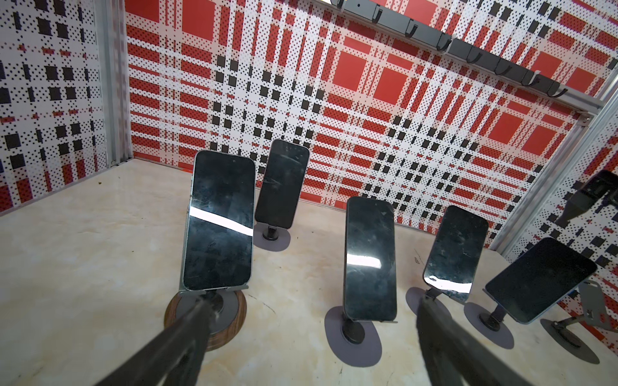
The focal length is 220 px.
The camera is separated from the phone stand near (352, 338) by 30.0 centimetres.
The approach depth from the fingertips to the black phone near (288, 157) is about 31.2 centimetres.
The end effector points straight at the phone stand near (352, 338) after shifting 5.7 centimetres to the right and 21.7 centimetres down.
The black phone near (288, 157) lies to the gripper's left.
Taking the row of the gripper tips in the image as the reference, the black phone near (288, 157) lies above it.
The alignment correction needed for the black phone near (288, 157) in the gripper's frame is 4.0 centimetres to the left and 3.6 centimetres down.
